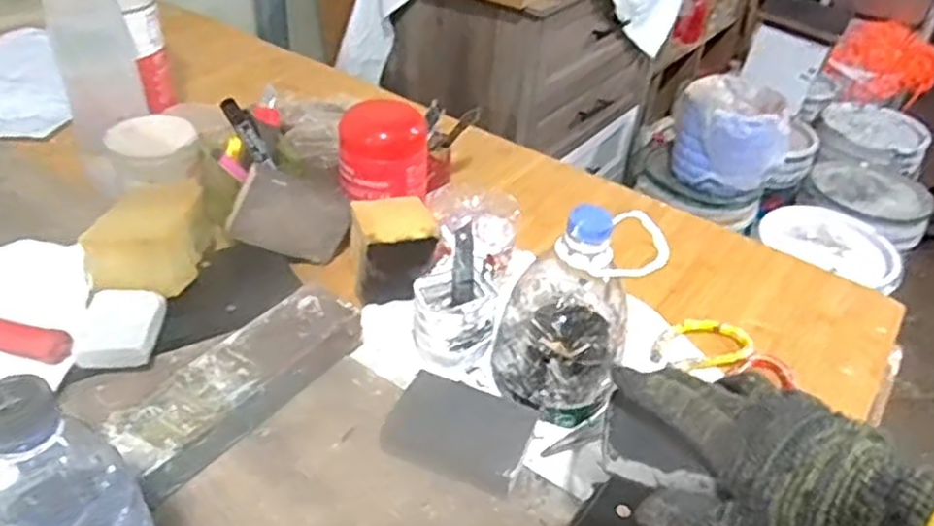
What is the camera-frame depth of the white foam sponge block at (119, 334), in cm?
56.9
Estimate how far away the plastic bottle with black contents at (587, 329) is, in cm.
56.2
